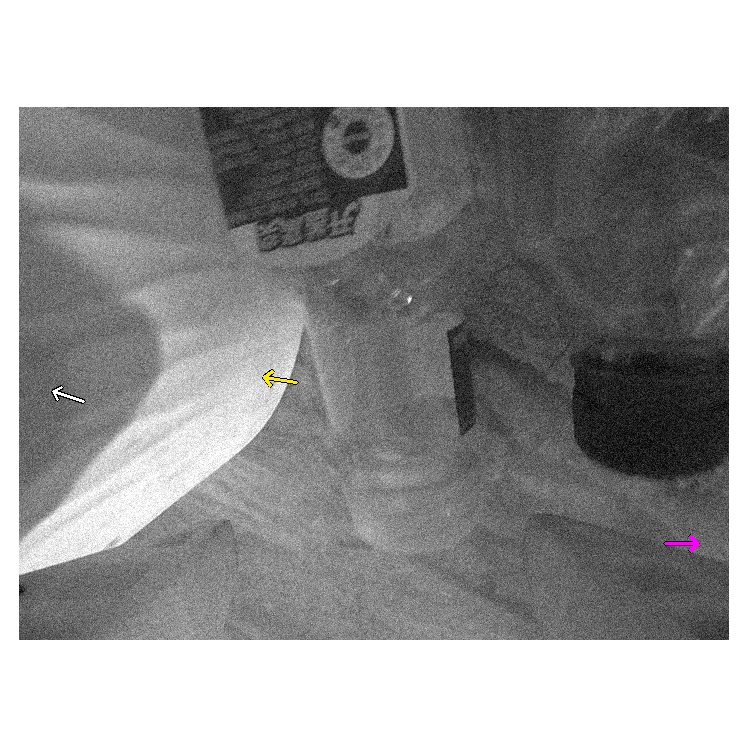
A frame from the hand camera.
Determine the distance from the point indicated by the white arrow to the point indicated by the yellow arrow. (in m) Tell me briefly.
Best guess: 0.072 m.
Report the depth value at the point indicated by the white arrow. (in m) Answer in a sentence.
I'd say 0.077 m.
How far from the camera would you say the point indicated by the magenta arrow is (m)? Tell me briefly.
Looks like 0.126 m.
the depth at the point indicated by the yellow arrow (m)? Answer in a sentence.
It's 0.147 m away.
